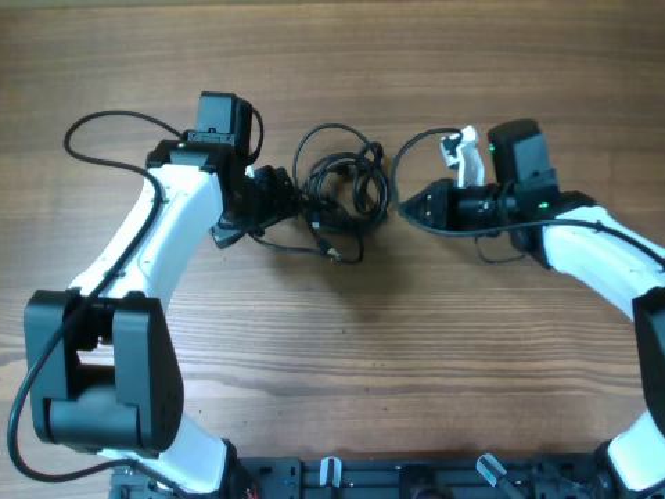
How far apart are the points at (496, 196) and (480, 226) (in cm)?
4.2
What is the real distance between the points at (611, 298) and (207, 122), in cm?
44.7
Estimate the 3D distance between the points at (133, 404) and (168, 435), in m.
0.043
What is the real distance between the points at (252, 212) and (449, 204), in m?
0.236
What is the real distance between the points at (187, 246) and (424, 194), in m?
0.352
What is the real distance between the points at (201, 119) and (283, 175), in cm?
16.0
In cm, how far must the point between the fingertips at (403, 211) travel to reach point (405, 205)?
1.5
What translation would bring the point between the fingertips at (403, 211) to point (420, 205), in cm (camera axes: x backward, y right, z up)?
0.8, 2.2, 0.7
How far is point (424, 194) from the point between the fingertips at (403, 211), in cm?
5.3
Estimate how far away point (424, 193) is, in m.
0.818
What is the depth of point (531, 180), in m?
0.696
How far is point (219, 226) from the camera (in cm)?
79.1
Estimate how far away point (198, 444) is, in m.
0.628
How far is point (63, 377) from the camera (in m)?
0.449
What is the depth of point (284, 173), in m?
0.818
